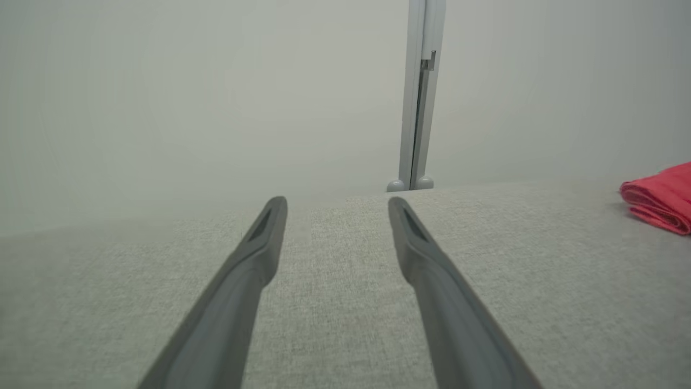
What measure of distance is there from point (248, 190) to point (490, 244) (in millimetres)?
465

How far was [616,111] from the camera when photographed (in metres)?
0.603

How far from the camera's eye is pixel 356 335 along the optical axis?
0.143m

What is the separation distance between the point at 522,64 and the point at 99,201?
2.928 ft

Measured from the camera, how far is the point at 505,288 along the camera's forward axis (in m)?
0.167

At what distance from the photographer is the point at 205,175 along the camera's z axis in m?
0.518

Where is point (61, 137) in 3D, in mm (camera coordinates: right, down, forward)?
(-508, -88, 446)

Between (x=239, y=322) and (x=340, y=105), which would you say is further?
(x=340, y=105)

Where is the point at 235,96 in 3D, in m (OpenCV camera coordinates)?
(-0.195, -0.160, 0.465)

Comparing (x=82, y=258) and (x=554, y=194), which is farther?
(x=554, y=194)

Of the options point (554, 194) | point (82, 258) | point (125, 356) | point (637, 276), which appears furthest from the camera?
point (554, 194)

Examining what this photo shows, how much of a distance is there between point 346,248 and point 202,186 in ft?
1.400

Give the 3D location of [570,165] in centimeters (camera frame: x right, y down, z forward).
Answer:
(56.8, -5.4, 65.0)

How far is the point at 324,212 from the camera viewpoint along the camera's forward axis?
0.279 m

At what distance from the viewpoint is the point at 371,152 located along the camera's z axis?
0.552 m

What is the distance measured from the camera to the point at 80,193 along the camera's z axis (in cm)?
49.5

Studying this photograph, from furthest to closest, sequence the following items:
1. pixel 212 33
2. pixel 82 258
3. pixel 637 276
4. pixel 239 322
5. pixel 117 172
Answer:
pixel 117 172
pixel 212 33
pixel 82 258
pixel 637 276
pixel 239 322

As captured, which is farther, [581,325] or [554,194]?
[554,194]

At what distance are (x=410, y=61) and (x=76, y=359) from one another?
0.555 meters

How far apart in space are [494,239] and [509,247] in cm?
1.3

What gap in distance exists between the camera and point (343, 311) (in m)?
0.158

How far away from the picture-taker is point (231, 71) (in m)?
0.447

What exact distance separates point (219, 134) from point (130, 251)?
0.988ft
